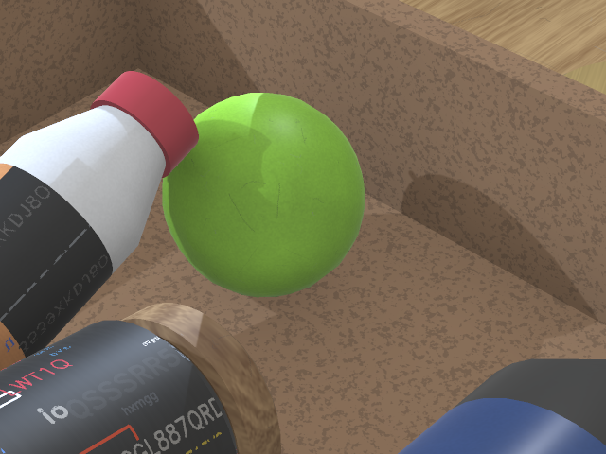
does the bottle near column 80, row 204 sit closer to the lens than pixel column 354, row 134 does
yes
Of pixel column 189, row 218 and pixel column 599, row 401, which sits deeper in the scene? Answer in a sentence.
Depth comparison of pixel column 189, row 218 and pixel column 599, row 401: the farther is pixel column 189, row 218.
Identify the one closer to the camera: pixel column 184, row 160 or pixel column 108, row 326. Answer in a sentence.
Of pixel column 184, row 160 and pixel column 108, row 326, nearest the camera position is pixel column 108, row 326.
